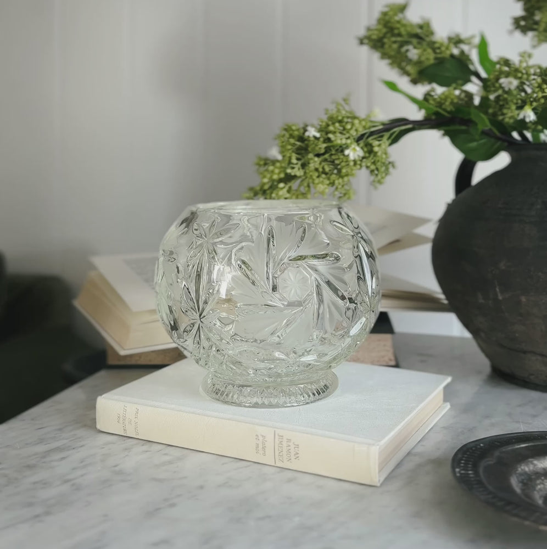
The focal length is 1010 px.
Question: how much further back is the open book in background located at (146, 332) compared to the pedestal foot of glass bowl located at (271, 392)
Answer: That's about 5.8 inches.

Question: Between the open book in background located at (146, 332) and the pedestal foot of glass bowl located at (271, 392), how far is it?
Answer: Looks like 7.1 inches.

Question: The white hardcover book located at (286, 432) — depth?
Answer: 23.6 inches, roughly.

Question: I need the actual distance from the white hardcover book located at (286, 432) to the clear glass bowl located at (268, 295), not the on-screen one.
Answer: Close to 3.2 inches.

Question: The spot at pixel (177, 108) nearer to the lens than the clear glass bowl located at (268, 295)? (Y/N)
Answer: N.

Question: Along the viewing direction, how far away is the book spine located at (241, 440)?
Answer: Estimated at 24.1 inches.

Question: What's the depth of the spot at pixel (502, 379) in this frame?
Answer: Close to 30.4 inches.

